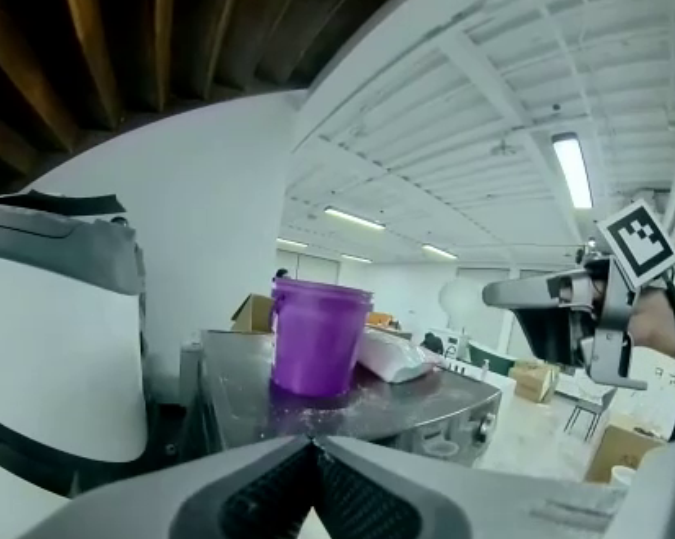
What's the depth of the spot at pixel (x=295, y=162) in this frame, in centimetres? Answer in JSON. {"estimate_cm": 305}
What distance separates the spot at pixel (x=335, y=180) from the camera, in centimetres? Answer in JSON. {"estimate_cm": 344}
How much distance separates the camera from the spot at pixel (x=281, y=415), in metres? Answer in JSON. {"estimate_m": 0.25}
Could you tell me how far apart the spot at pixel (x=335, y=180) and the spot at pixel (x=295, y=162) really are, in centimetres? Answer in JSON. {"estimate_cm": 64}
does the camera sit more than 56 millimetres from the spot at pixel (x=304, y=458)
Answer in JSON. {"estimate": true}
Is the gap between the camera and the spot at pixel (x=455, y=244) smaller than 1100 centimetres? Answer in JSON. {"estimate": true}
